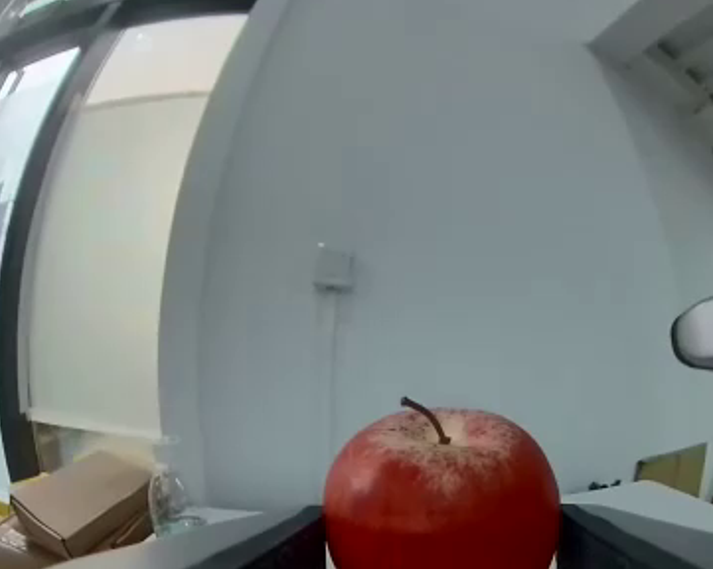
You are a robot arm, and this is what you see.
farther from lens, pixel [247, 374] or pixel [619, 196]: pixel [619, 196]
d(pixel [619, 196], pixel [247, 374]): 121.5cm
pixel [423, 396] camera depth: 62.5cm
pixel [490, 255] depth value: 69.8cm
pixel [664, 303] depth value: 72.8cm
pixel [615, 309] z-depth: 70.2cm
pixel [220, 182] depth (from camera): 68.2cm
